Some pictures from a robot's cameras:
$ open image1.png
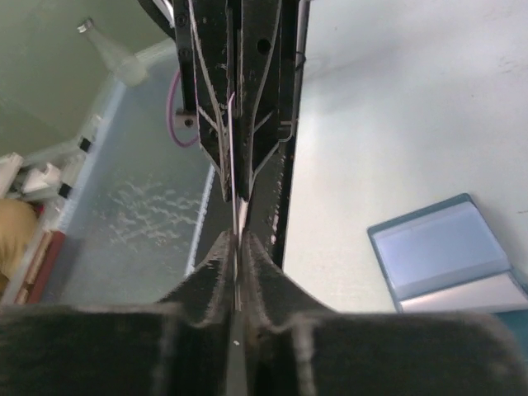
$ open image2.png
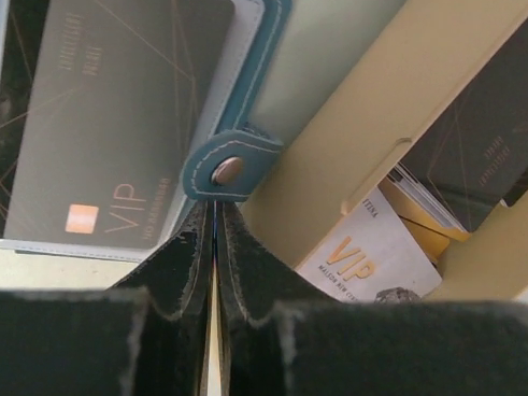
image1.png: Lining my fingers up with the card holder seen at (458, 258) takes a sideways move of 7.7 in to the right.
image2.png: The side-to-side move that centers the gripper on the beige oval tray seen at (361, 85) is 1.7 in to the right.
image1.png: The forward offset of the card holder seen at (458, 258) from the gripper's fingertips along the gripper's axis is 3.0 in.
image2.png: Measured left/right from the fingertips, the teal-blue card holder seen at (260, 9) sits 0.5 in to the right.
